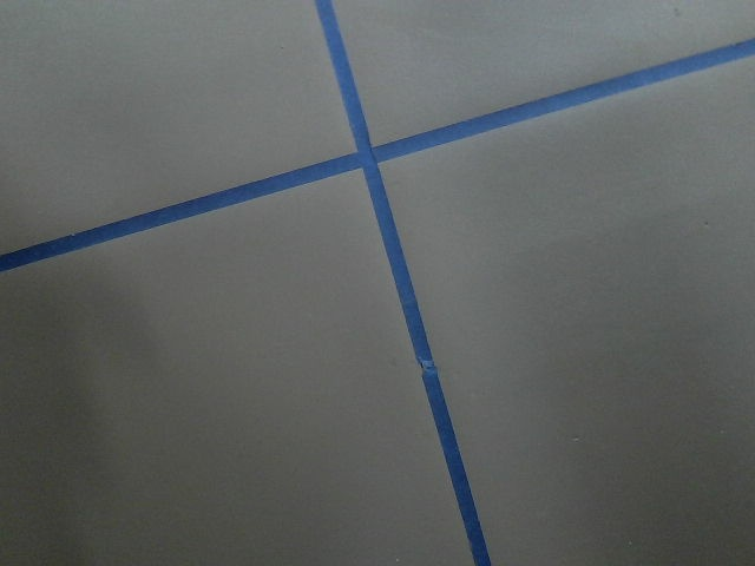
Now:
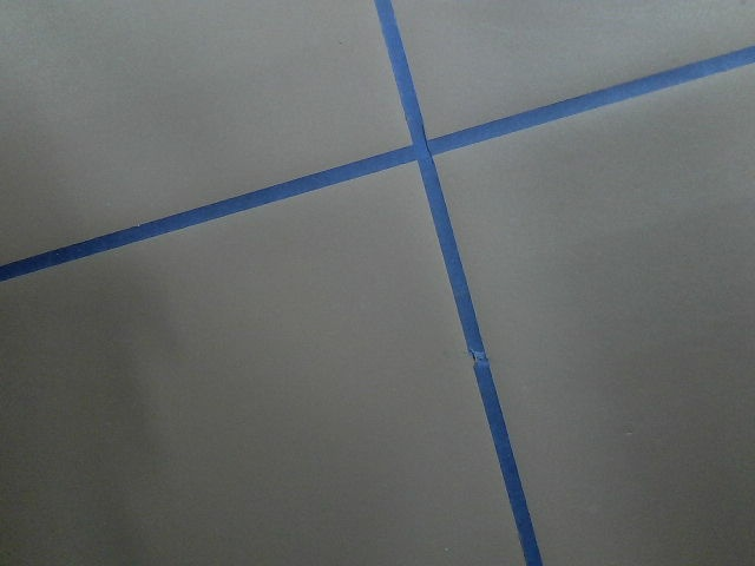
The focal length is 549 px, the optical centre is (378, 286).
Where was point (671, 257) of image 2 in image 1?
[613, 264]
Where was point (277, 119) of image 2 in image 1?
[218, 125]
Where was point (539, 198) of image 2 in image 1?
[484, 206]
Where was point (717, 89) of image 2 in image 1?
[655, 98]
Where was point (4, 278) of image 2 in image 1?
out of view
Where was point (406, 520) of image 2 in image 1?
[356, 533]
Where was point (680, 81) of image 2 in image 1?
[619, 91]
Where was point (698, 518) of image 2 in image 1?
[644, 520]
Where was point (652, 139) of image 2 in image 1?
[593, 148]
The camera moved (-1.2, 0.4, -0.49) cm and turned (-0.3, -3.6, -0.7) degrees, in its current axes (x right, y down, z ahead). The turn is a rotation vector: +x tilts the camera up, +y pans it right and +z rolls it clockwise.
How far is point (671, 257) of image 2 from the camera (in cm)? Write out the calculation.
Match in image 1: (613, 264)
Lens distortion: small
Without the rotation = (613, 264) rotated by (0.3, 3.6, 0.7) degrees = (655, 264)
Shift in x = 655 - 671 = -16 px
Pixels from centre = 655 - 378 = 277 px
Depth = (focal length · move right - pixels from centre · move ahead) / shift = (549 · (-1.2) - 277 · (-0.49)) / (-16) = (-658.8 - (-135.73)) / (-16) = -523.07 / (-16) = 32.7 cm
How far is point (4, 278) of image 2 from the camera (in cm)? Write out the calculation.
Match in image 1: out of view, so can't triangulate
Depth ≈ 36.6 cm
